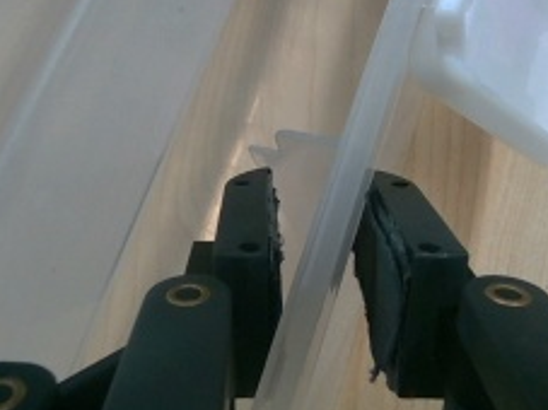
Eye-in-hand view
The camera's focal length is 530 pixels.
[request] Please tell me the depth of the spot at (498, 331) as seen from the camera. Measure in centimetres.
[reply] about 6.5 cm
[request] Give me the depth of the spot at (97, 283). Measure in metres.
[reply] about 0.195 m
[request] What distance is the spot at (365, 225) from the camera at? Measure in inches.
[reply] about 3.7 in
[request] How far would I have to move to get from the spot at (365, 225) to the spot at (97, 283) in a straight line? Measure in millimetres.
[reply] about 132 mm
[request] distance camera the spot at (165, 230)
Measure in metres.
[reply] about 0.197 m
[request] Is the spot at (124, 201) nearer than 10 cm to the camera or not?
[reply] no
